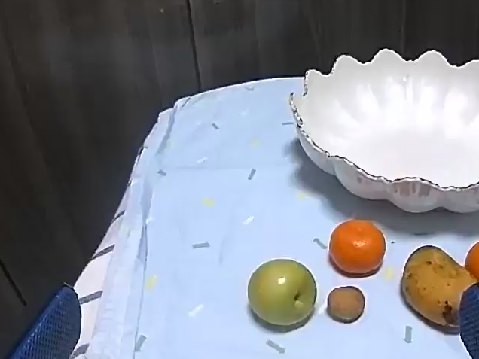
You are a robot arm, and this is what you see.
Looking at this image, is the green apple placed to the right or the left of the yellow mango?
left

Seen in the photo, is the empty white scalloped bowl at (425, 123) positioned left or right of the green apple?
right

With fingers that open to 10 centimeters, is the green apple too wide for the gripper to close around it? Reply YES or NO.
NO

